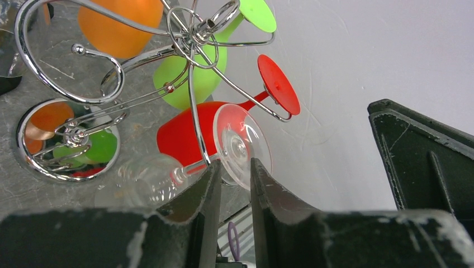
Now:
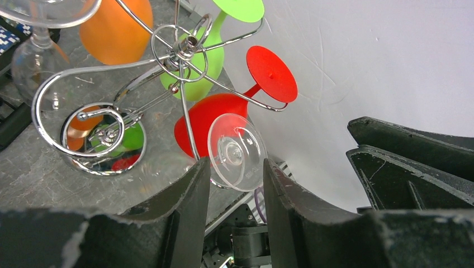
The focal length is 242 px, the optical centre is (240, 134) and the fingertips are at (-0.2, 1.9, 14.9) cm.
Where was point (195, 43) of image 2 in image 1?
[214, 26]
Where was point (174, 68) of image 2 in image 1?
[185, 51]
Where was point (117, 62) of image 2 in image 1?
[112, 51]
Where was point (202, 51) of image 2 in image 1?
[214, 44]
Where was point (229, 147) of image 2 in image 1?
[233, 142]
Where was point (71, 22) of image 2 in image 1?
out of view
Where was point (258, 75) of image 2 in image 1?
[268, 81]
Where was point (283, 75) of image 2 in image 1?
[287, 89]
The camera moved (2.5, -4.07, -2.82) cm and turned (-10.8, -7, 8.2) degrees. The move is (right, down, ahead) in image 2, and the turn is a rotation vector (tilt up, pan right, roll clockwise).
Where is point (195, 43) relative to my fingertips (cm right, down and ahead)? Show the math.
In image 1: (214, 26)
Lens distortion: small
With the camera's turn undone = (214, 26) rotated by (10.8, 7, -8.2) degrees = (222, -29)
Shift in y = -29 - 43 = -72 px
Pixels from centre = -29 - 134 = -163 px
Depth = (focal length * move down - pixels from centre * move ahead) / shift = (242 * (-4.07) - (-163) * (-2.82)) / (-72) = (-984.94 - 459.66) / (-72) = -1444.6 / (-72) = 20.1 cm
Right of the camera = (x - centre x) * depth / focal length = (195 - 240) * 20.1 / 242 = -3.7 cm
Down from the camera = (y - centre y) * depth / focal length = (43 - 134) * 20.1 / 242 = -7.6 cm
From the fingertips = (right, down, depth) - fingertips = (-3.7, -7.6, 20.1) - (-0.2, 1.9, 14.9) = (-3.5, -9.5, 5.2) cm
Between the fingers? no
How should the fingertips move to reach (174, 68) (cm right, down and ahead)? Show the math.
In image 1: (185, 51)
Lens distortion: small
With the camera's turn undone = (185, 51) rotated by (10.8, 7, -8.2) degrees = (197, 6)
Shift in y = 6 - 68 = -62 px
Pixels from centre = 6 - 134 = -128 px
Depth = (focal length * move down - pixels from centre * move ahead) / shift = (242 * (-4.07) - (-128) * (-2.82)) / (-62) = (-984.94 - 360.96) / (-62) = -1345.9 / (-62) = 21.7 cm
Right of the camera = (x - centre x) * depth / focal length = (174 - 240) * 21.7 / 242 = -5.9 cm
Down from the camera = (y - centre y) * depth / focal length = (68 - 134) * 21.7 / 242 = -5.9 cm
From the fingertips = (right, down, depth) - fingertips = (-5.9, -5.9, 21.7) - (-0.2, 1.9, 14.9) = (-5.7, -7.8, 6.8) cm
Between the fingers? no
